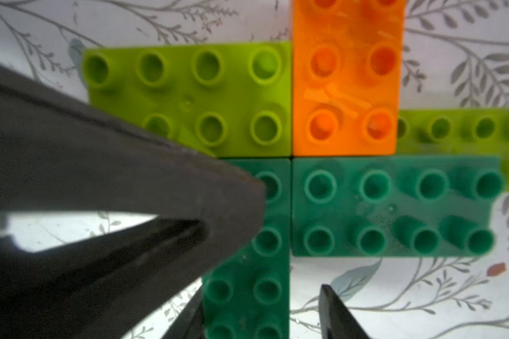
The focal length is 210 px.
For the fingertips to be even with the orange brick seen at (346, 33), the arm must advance 1.9 cm.
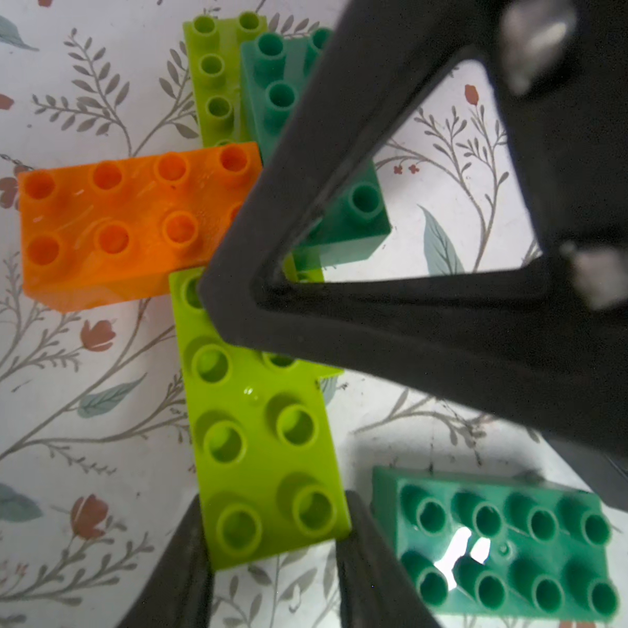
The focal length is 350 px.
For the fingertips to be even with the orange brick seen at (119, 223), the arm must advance 3.1 cm.
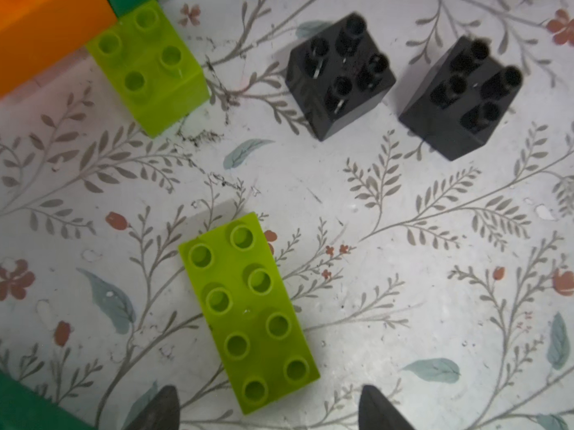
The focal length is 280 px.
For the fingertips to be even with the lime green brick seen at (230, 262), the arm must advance 2.7 cm.
